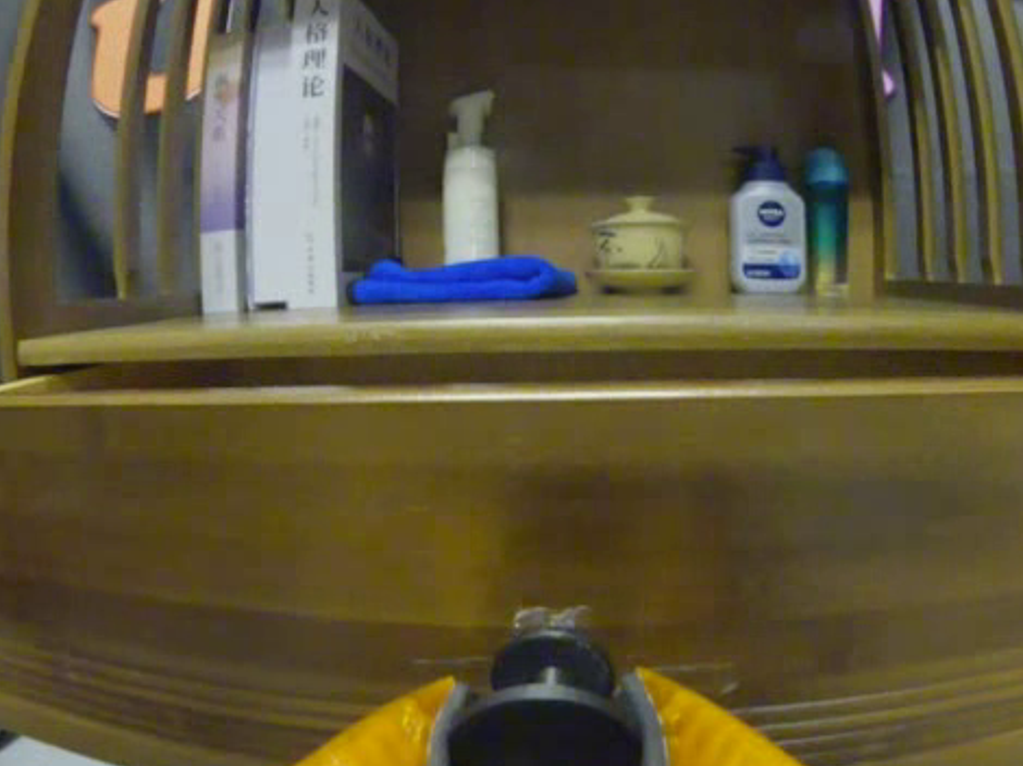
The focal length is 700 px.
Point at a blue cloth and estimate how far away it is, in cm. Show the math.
Position in the image: (506, 277)
Edges: (355, 282), (573, 278)
Size in the image = sqrt((573 - 355)^2 + (282 - 278)^2) = 218 px
Actual size: about 14.7 cm
Depth = focal length * actual size / size in the image = 700 * 14.7 / 218 = 47.2 cm
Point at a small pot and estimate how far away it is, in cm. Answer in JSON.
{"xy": [641, 238], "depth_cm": 50.8}
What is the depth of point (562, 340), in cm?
24.7
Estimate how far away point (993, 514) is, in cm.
13.5
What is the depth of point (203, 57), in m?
0.41
